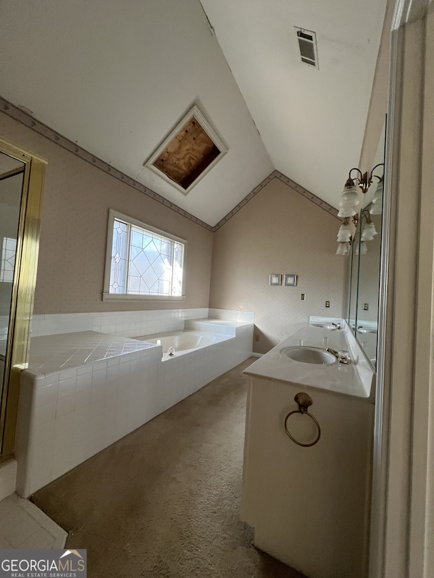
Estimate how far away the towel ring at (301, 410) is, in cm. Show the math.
Edges: (297, 393), (312, 446)
True size ≈ 22.0 cm
Size in the image = √((312 − 297)² + (446 − 393)²) = 55 px
Focal length ≈ 220 px
Depth = focal length × true size ÷ size in the image = 220 × 22.0 ÷ 55 = 88.0 cm
